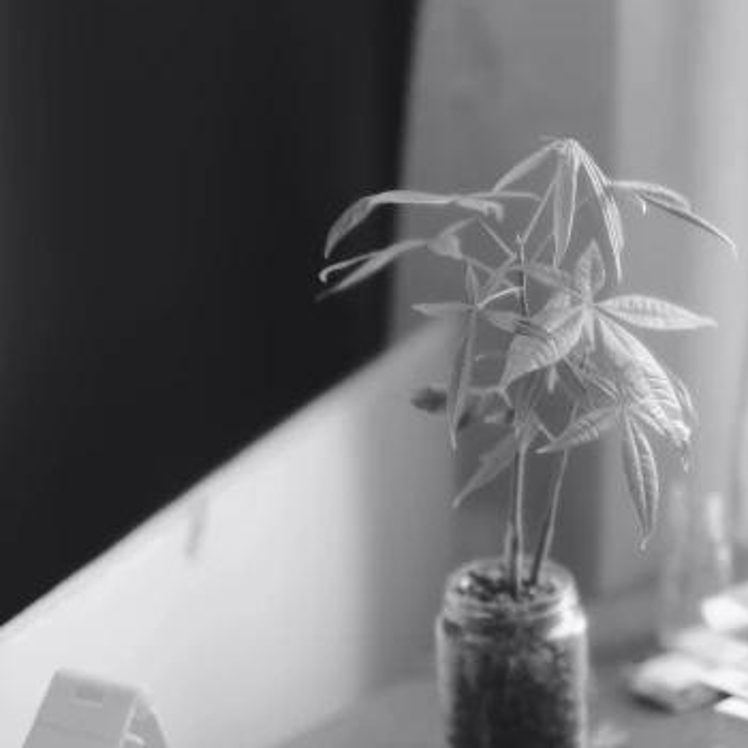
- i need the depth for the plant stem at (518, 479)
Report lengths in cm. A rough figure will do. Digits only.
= 168
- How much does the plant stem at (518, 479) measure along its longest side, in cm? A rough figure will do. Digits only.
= 19
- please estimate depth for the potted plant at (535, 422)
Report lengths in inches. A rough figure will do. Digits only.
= 65
